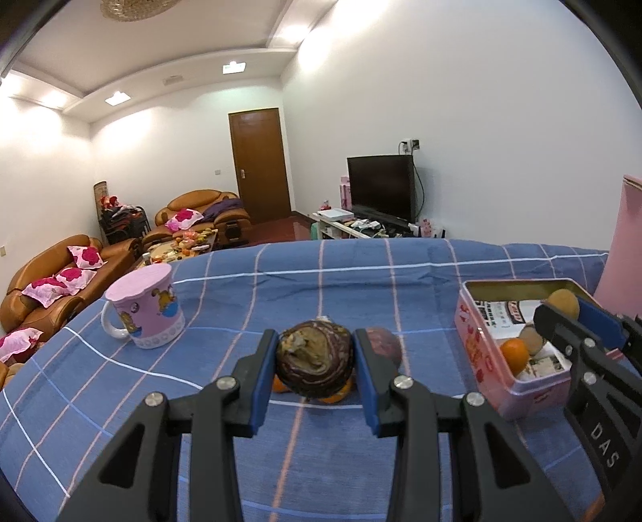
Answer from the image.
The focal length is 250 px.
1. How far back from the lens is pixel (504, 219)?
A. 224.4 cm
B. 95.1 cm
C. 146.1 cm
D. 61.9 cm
B
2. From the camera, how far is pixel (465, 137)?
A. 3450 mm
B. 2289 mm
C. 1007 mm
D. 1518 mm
C
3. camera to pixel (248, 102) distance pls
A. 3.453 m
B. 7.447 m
A
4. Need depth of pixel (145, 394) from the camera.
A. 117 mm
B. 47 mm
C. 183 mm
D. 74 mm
C
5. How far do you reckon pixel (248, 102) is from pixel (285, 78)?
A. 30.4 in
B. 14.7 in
A
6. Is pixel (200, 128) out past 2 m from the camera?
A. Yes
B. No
A
